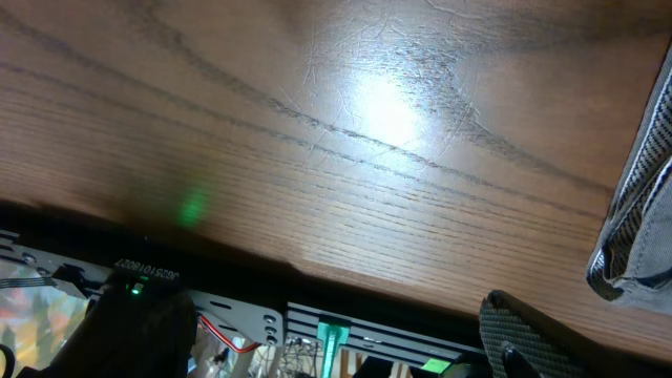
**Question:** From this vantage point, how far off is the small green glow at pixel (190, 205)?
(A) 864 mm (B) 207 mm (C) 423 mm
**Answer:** B

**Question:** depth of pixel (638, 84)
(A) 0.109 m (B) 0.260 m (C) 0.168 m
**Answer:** A

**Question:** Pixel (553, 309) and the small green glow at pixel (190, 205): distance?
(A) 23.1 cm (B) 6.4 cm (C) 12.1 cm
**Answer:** A

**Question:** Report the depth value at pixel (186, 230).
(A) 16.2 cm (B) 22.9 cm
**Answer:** B

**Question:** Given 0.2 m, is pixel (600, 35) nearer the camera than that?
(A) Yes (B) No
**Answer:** A

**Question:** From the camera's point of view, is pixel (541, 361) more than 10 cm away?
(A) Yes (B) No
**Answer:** B

